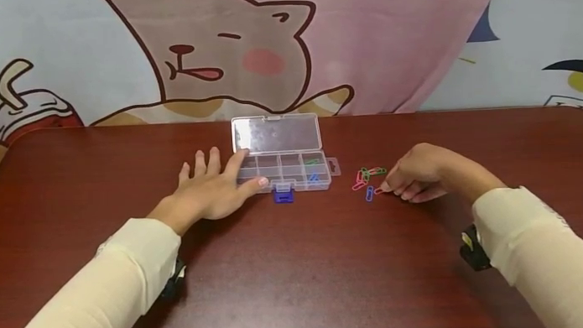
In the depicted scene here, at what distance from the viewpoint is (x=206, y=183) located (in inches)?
20.25

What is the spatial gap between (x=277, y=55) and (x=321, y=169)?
200 mm

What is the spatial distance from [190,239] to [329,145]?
26.7 centimetres

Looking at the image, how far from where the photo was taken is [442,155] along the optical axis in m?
0.50

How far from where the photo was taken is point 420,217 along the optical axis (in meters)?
0.58

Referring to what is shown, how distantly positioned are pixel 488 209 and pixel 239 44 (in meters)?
0.39

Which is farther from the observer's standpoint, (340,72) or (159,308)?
(340,72)

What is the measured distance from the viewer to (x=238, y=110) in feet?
2.24

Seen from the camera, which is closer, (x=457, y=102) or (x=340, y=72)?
(x=340, y=72)

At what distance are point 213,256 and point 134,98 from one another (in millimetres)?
316

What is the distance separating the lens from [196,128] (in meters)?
0.68

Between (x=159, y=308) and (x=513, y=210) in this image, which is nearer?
(x=513, y=210)

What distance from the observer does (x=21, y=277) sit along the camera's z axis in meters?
0.46

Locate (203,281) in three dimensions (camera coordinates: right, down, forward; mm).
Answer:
(-107, 155, 485)

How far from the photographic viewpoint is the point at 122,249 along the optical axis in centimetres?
37.3

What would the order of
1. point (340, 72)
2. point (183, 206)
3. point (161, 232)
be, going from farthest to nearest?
point (340, 72), point (183, 206), point (161, 232)

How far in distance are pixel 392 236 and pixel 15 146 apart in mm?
632

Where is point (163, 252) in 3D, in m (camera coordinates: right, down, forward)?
(-0.127, 0.097, 0.393)

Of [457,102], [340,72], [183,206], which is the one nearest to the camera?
[183,206]

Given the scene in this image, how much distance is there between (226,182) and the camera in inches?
20.60

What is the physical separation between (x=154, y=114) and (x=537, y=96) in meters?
0.67

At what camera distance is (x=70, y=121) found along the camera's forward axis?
0.66 m

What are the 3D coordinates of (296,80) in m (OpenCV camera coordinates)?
(0.007, -0.149, 0.627)
